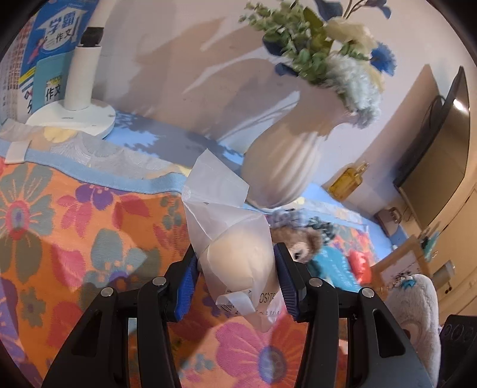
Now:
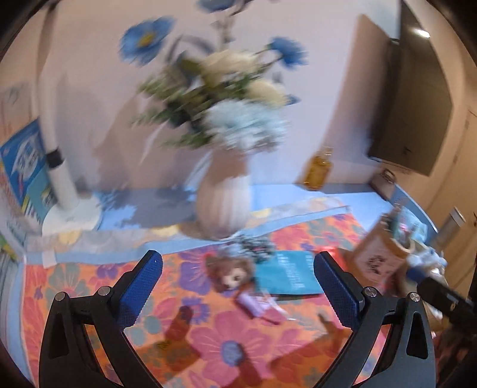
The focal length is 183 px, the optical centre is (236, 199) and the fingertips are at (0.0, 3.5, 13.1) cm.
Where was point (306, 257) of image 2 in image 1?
[342, 258]
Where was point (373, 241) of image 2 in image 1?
[404, 256]
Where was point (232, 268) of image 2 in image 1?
[295, 240]
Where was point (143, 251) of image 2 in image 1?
[159, 187]
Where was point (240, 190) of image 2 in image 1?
[317, 155]
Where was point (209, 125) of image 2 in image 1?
[339, 64]
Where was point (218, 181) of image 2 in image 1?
[304, 131]
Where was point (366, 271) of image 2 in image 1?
[390, 285]
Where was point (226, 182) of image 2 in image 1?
[311, 137]
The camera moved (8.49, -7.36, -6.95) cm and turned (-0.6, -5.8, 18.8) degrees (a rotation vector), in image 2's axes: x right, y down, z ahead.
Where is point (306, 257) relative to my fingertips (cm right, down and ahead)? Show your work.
In image 1: (342, 258)
Lens distortion: too large to triangulate
Depth by eye ≈ 29.1 cm
Right of the camera ≈ 12.2 cm
Down from the camera ≈ 10.1 cm
Offset = (right, down, depth) - fingertips = (12.2, 10.1, 29.1) - (0.0, 3.5, 13.1) = (12.2, 6.6, 16.0) cm
Would the fingertips close on that exact spot? no
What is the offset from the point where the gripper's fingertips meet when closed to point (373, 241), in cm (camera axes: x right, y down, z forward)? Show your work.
In image 1: (404, 256)
Lens distortion: too large to triangulate
Depth by eye ≈ 22.7 cm
Right of the camera ≈ 22.0 cm
Down from the camera ≈ 6.7 cm
Offset = (right, down, depth) - fingertips = (22.0, 6.7, 22.7) - (0.0, 3.5, 13.1) = (22.0, 3.2, 9.6) cm
Would the fingertips close on that exact spot? no
